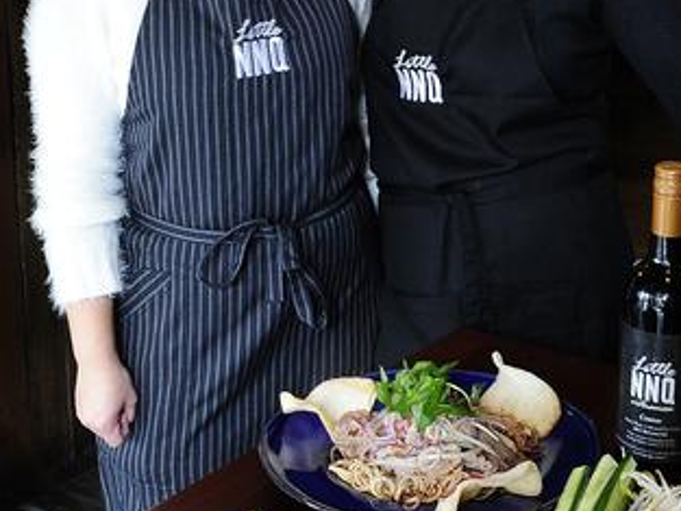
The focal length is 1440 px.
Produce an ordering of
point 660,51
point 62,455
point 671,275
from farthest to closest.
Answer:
1. point 62,455
2. point 660,51
3. point 671,275

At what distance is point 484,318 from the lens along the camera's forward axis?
207 cm

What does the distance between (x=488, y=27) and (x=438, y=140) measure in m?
0.17

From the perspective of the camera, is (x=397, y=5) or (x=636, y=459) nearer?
(x=636, y=459)

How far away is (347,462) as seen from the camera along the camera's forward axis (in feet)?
4.89

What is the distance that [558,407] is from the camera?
159cm

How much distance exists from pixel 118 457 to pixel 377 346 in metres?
0.41

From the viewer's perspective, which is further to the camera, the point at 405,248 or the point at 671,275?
the point at 405,248

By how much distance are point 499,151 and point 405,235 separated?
0.19 m

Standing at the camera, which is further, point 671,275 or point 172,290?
point 172,290

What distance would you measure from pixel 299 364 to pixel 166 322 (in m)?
0.21

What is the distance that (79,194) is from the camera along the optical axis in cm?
190

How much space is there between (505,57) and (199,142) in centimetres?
44

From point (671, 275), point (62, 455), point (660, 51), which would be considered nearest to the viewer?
point (671, 275)

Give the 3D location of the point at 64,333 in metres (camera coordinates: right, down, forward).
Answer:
(-0.63, 0.18, 3.35)

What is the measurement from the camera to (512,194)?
202cm

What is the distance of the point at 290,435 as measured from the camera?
1571 millimetres

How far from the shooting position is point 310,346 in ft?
6.80

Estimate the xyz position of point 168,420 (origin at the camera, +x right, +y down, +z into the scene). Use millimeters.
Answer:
(-235, 226, 2006)

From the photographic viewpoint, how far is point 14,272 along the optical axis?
3.21 metres

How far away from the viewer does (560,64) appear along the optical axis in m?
2.00

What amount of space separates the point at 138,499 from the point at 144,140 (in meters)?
0.51

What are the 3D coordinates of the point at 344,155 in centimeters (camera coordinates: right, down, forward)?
(1, -14, 207)
